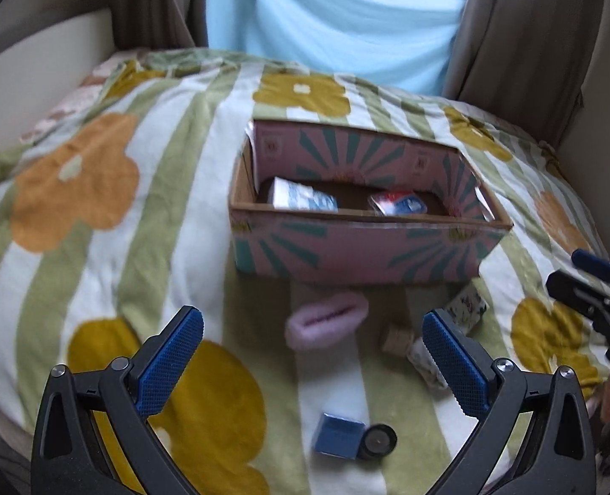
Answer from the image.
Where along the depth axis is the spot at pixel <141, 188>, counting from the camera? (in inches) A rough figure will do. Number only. 12
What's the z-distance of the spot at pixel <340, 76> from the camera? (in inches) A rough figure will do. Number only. 26
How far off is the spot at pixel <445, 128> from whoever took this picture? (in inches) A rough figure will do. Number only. 24
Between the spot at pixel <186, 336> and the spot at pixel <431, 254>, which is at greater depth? spot at pixel <431, 254>
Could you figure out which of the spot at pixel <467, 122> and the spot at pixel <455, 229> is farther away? spot at pixel <467, 122>
